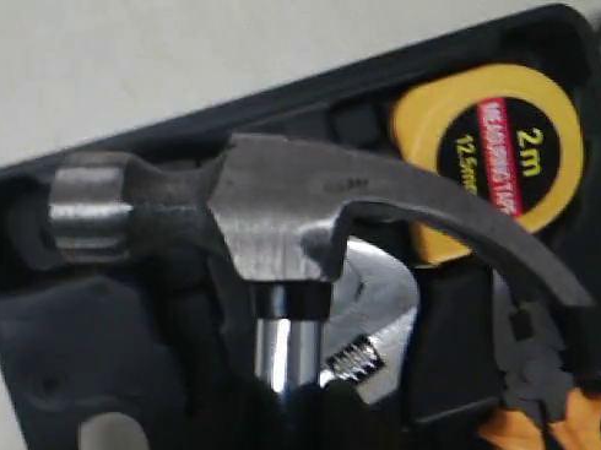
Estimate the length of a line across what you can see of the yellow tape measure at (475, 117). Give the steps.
Actual size ≈ 5.9 cm
Endpoints: (420, 86), (579, 177)
Size in the image = √((579 - 420)² + (177 - 86)²) = 183 px
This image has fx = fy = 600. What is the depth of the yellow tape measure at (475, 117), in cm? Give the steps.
Distance from the camera = focal length × actual size / size in the image = 600 × 5.9 / 183 = 19.3 cm
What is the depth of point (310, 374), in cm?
10.7
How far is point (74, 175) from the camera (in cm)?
11.0
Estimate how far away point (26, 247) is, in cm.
19.9
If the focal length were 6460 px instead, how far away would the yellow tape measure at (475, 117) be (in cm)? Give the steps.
Distance from the camera = focal length × actual size / size in the image = 6460 × 5.9 / 183 = 208.3 cm
